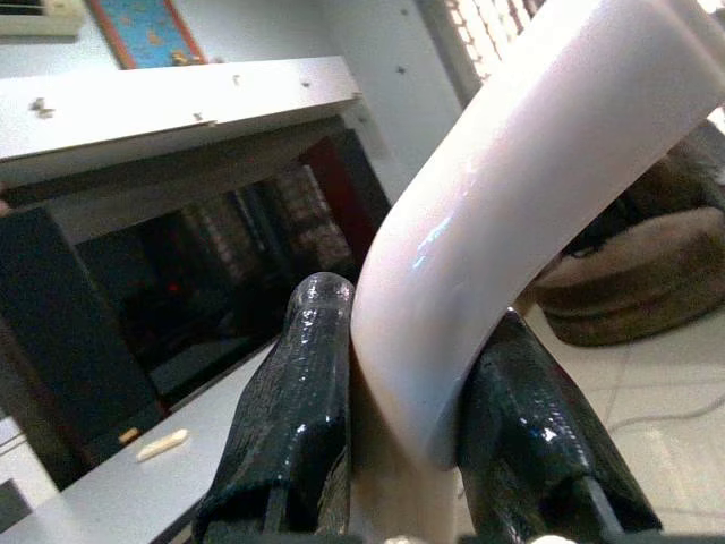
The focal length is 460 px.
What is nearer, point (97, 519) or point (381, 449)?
point (381, 449)

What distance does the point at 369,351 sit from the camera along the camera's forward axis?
6.9cm

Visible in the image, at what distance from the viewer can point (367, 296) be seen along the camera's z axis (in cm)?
7.0

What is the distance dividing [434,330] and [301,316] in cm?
2.0

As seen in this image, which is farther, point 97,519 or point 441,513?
point 97,519

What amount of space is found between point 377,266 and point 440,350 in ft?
0.05

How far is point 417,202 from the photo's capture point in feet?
0.22

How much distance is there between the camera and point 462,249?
63 mm

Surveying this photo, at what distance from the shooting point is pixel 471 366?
0.07 meters

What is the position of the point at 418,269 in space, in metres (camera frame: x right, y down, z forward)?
(0.008, 0.000, 0.065)

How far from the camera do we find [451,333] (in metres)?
0.07

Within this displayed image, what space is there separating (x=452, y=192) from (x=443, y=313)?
0.055ft

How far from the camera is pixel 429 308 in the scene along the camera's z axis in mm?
64

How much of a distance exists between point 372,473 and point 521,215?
46mm

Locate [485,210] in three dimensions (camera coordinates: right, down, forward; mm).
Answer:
(16, -8, 62)

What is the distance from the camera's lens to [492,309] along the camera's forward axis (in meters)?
0.06

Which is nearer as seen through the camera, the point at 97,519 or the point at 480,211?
the point at 480,211

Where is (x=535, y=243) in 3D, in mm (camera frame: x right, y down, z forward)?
(23, -3, 62)

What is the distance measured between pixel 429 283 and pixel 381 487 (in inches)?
1.37

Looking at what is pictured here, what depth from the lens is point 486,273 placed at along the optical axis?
0.06 meters
